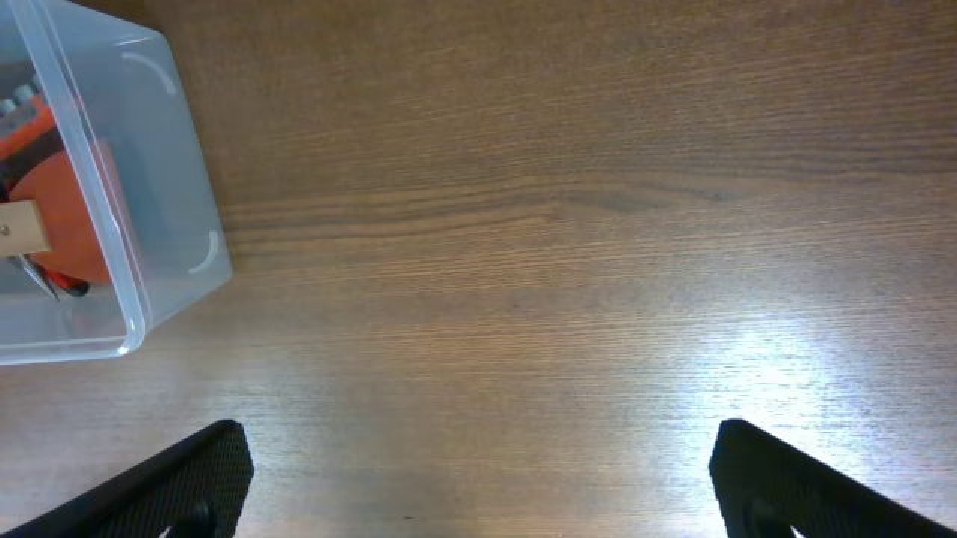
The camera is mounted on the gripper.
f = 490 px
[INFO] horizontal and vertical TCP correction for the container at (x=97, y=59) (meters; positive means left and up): 0.19, 0.07
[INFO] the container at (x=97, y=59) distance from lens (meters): 0.24
